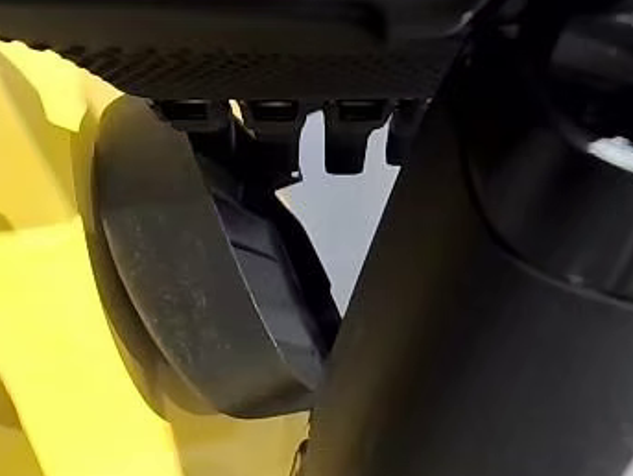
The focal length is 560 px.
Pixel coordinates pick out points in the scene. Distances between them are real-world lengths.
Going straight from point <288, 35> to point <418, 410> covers 5 centimeters.
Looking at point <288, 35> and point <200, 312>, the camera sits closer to point <288, 35>.
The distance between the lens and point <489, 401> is 7 centimeters.
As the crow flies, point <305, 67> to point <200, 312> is 12 centimeters.
